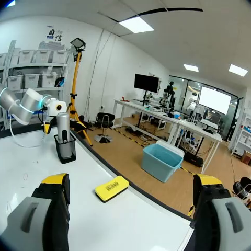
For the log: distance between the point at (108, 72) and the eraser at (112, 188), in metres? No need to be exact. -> 3.02 metres
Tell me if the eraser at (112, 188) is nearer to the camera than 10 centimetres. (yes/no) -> no
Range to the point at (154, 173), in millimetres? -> 1405 millimetres
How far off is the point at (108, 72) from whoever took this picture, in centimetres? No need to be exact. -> 278 centimetres
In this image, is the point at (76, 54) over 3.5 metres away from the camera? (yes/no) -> no
